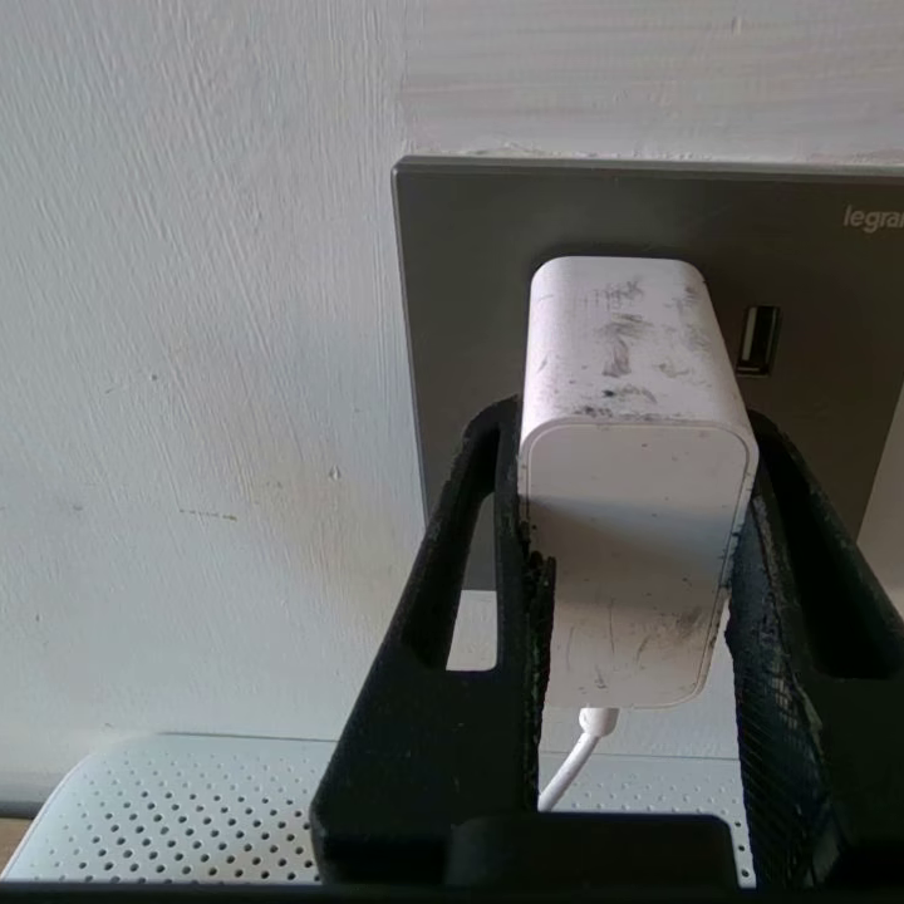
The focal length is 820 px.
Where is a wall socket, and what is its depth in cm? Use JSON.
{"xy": [465, 251], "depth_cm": 13.0}
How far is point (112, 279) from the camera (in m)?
0.152
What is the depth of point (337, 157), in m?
0.137
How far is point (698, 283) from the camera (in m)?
0.123
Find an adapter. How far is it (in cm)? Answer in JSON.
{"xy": [634, 452], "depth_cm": 9.8}
